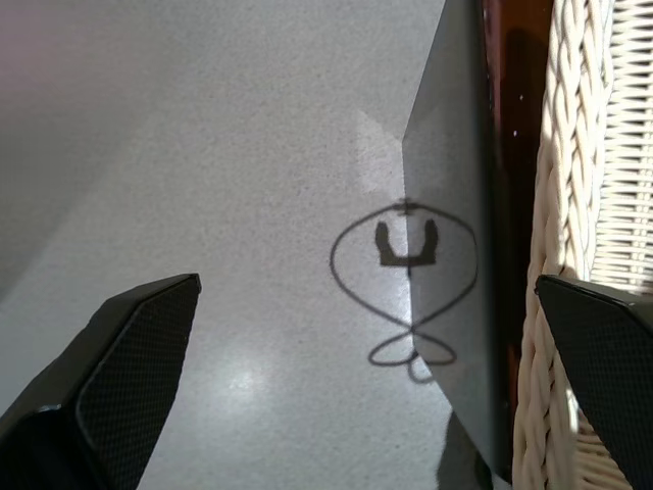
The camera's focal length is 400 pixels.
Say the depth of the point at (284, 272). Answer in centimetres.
58 centimetres.

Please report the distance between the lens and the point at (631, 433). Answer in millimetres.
76 millimetres.

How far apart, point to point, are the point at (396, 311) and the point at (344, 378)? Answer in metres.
0.12 metres.

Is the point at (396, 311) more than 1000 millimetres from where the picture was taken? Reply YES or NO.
NO.

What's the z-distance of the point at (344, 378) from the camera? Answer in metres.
0.55 metres.

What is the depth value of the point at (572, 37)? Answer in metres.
0.12 metres.

